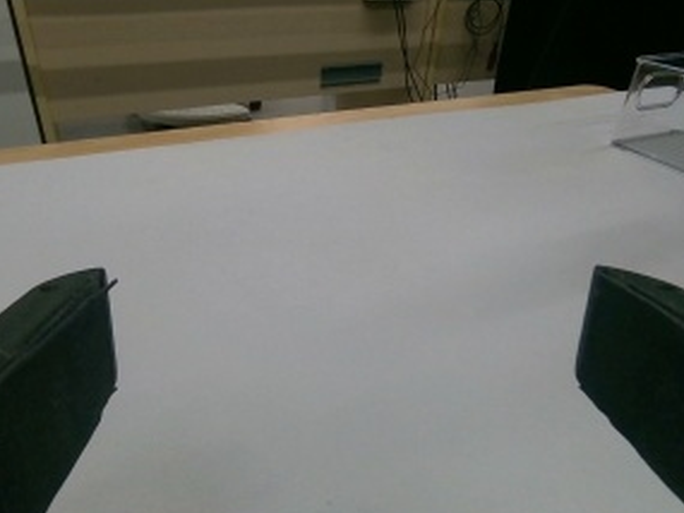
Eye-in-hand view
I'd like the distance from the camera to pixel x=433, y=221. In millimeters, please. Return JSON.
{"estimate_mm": 343}

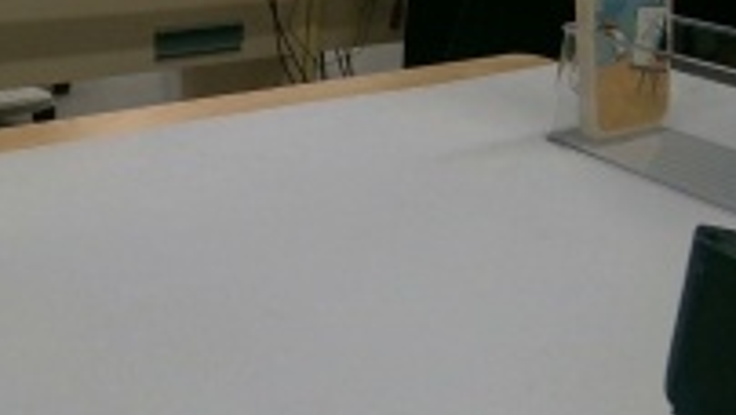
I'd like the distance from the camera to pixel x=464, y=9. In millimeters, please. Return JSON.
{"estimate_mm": 1625}

